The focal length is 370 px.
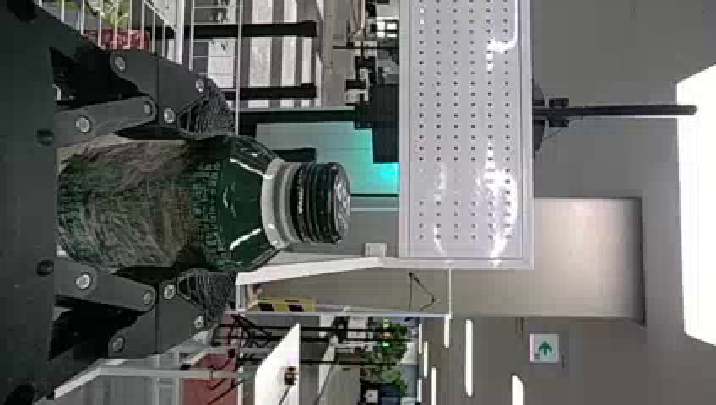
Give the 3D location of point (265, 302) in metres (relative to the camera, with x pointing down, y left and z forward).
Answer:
(0.571, 0.539, 2.075)

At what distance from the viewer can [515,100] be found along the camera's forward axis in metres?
0.526

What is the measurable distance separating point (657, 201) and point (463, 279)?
111.2 cm

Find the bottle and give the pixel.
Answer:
(245,203)

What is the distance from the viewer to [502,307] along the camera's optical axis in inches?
78.81

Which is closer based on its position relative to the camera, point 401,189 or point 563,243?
point 401,189

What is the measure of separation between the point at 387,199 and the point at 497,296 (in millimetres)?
809

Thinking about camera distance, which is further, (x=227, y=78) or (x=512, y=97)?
(x=227, y=78)

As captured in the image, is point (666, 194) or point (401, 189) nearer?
point (401, 189)

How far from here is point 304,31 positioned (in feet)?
5.518

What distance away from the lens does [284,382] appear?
1472 millimetres

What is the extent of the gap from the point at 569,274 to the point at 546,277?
12.8 cm

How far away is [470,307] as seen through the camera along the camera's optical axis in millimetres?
2017

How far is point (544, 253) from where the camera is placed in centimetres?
200.3

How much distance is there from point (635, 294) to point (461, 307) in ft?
3.025

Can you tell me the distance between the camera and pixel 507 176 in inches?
20.48

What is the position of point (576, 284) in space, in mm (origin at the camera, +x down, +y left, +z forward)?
(445, -1176, 1976)

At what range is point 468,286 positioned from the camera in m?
2.022
